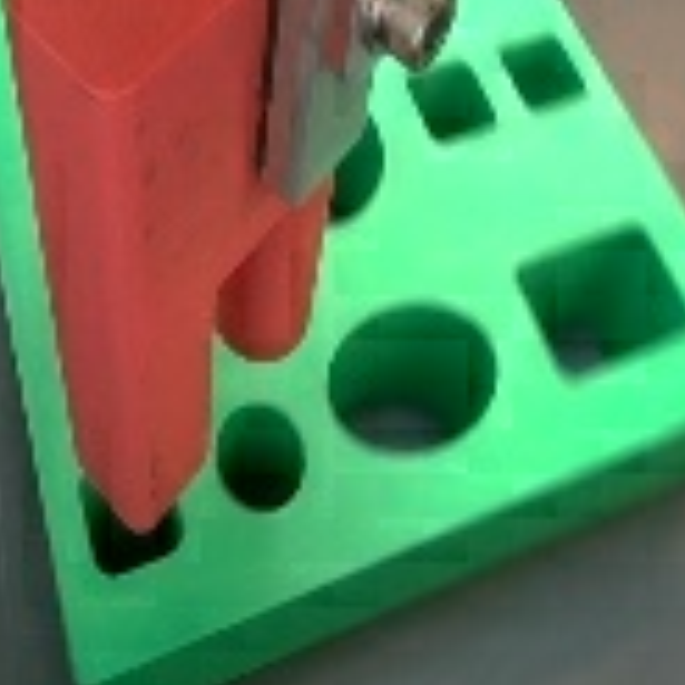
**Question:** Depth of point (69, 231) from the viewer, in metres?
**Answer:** about 0.129 metres

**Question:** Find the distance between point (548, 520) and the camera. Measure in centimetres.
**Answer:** about 29.9 centimetres

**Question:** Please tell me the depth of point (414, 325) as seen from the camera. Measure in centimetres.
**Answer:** about 29.9 centimetres

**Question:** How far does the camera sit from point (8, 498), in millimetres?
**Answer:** about 290 millimetres

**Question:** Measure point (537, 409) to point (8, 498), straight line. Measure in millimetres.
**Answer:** about 175 millimetres

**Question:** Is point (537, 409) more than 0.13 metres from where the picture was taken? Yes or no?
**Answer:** yes

